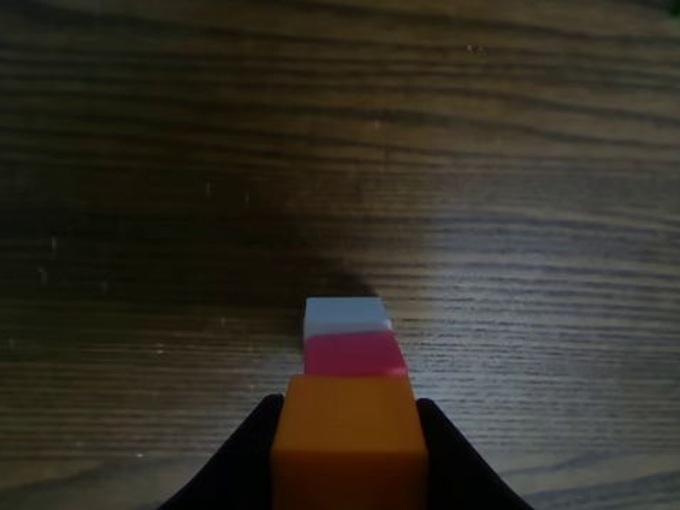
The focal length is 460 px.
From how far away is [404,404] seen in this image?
8.7cm

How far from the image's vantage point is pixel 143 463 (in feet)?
0.55

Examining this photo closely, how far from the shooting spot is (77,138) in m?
0.15

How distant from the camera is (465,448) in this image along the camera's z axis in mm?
74

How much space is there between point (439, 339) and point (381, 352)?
0.172 feet

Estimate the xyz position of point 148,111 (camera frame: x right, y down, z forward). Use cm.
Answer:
(-6.2, -4.6, 14.8)

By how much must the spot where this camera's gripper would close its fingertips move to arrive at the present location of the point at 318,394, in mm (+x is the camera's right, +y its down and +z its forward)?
(-5, -9, -6)

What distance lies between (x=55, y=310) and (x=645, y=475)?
22.9 centimetres

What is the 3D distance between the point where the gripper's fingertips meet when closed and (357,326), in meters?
0.04

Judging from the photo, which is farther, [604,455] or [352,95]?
[604,455]

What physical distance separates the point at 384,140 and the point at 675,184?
104mm

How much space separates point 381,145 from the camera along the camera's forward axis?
153mm

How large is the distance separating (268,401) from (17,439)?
0.416 feet

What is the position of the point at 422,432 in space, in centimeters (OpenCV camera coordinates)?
(1.5, 3.1, 8.0)

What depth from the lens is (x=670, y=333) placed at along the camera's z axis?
16.9 cm

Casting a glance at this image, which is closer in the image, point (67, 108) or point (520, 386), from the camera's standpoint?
point (67, 108)

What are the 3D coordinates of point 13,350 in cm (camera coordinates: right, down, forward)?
(-11.3, 3.3, 15.8)

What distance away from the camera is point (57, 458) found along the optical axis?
166 millimetres

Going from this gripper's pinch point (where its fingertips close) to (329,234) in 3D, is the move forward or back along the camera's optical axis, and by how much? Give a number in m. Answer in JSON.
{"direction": "forward", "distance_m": 0.060}

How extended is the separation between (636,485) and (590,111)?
146 millimetres

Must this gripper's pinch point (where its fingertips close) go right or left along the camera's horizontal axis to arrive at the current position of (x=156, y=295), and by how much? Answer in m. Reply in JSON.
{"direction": "left", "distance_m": 0.064}

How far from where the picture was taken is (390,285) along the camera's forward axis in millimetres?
161

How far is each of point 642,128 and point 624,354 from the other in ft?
0.27

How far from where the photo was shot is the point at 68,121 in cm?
14.7
